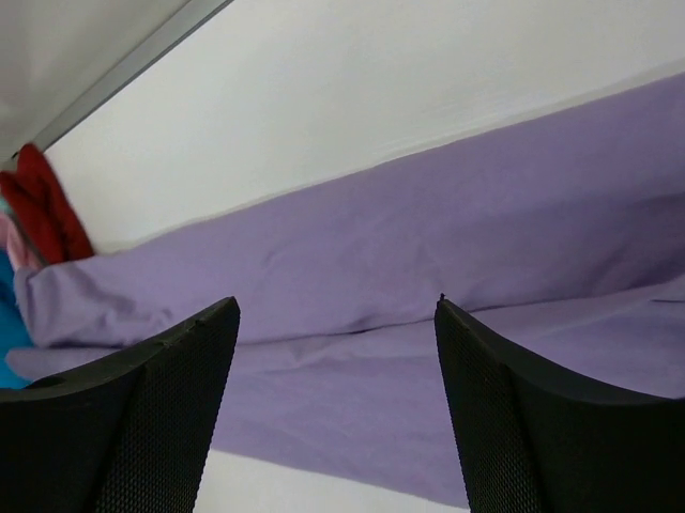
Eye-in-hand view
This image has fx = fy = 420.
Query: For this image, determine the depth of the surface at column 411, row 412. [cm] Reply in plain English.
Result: From the viewpoint of this photo, the surface at column 411, row 412 is 26.6 cm away.
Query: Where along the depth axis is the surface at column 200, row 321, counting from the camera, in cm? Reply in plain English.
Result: The surface at column 200, row 321 appears at a camera distance of 11.9 cm.
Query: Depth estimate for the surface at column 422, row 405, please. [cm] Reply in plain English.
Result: Relative to the camera, the surface at column 422, row 405 sits at a depth of 26.0 cm.
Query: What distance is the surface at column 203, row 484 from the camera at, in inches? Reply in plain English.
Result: The range from the camera to the surface at column 203, row 484 is 16.9 in.
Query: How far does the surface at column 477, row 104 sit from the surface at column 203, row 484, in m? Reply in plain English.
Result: The direct distance between the surface at column 203, row 484 and the surface at column 477, row 104 works out to 0.440 m.
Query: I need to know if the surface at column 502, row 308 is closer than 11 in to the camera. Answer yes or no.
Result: yes
